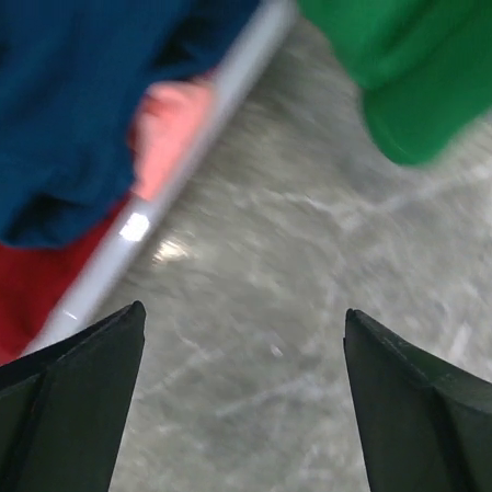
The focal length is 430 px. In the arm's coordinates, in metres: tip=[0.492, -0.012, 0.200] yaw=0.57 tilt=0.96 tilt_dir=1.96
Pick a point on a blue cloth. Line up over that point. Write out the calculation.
Blue cloth: pixel (29, 88)
Where the gripper would land: (196, 300)
Offset right in the image ≈ -0.087 m
Offset up in the image ≈ 0.099 m
Image right, in the arm's axes = (cos(yaw), sin(yaw)) = (cos(0.57), sin(0.57)) = (0.842, 0.540)
Image up, in the arm's axes = (-sin(yaw), cos(yaw)) = (-0.540, 0.842)
Move = offset right × image right + offset up × image up = -0.087 × (0.842, 0.540) + 0.099 × (-0.540, 0.842) = (-0.127, 0.036) m
Goal = tip + move = (0.492, -0.012) + (-0.127, 0.036) = (0.365, 0.024) m
Distance to move = √((-0.127)² + 0.036²) = 0.132 m
Lined up before the move (within 0.02 m)? 0.132 ≥ 0.02, so no
